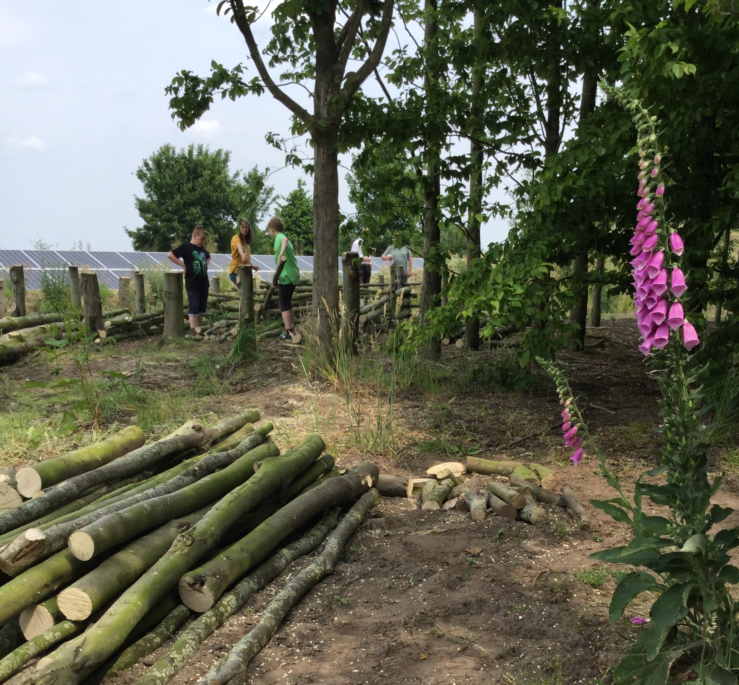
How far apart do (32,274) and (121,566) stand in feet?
53.1

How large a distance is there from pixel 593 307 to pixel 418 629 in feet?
38.9

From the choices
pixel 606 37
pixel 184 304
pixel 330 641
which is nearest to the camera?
pixel 330 641

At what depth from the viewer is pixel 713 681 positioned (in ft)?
7.14

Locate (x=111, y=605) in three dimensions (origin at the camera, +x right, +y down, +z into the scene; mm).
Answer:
(-1199, 1222, 3080)

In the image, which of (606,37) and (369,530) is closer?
(369,530)

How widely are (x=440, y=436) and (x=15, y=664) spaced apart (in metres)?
4.02

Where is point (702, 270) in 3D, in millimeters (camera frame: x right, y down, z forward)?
(2861, -622, 5699)

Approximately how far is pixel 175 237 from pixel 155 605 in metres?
34.7

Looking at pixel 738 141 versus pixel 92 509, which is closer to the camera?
pixel 92 509

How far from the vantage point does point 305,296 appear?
1472cm

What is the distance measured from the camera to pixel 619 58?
16.8 feet

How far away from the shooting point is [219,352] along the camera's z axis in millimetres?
10609

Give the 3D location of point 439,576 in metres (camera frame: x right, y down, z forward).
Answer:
(0.38, 1.25, 3.54)

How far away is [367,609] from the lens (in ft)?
11.0

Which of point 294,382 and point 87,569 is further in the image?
point 294,382

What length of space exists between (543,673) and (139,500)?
7.85 feet

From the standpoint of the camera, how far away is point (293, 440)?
5.69 m

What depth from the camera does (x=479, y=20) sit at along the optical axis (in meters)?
7.93

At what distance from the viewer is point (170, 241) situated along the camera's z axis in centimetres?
3684

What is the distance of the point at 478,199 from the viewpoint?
8.17 m

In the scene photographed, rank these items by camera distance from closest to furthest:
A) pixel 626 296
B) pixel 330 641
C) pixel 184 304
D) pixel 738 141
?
pixel 330 641 → pixel 738 141 → pixel 184 304 → pixel 626 296

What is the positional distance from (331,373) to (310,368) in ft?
2.31
